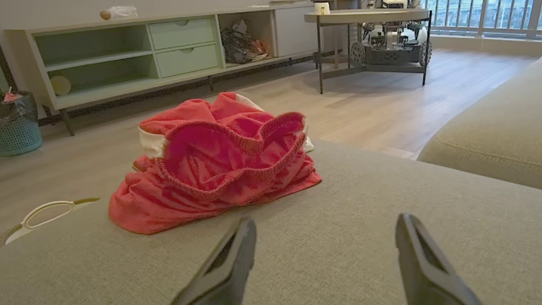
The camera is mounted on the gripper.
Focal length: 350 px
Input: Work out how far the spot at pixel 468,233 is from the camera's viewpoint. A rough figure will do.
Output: Around 11 in.
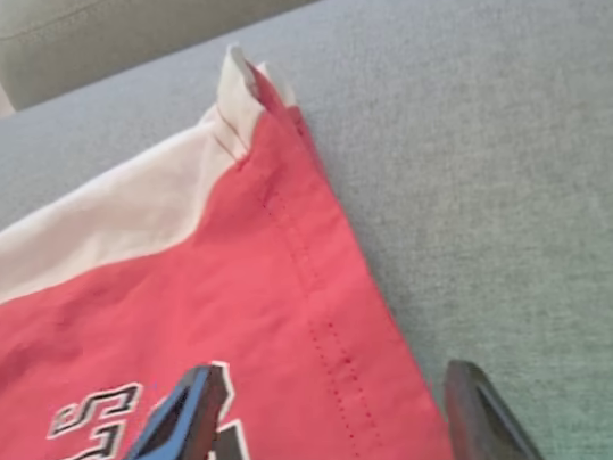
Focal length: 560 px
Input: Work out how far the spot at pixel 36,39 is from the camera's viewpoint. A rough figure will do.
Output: Around 19 in.
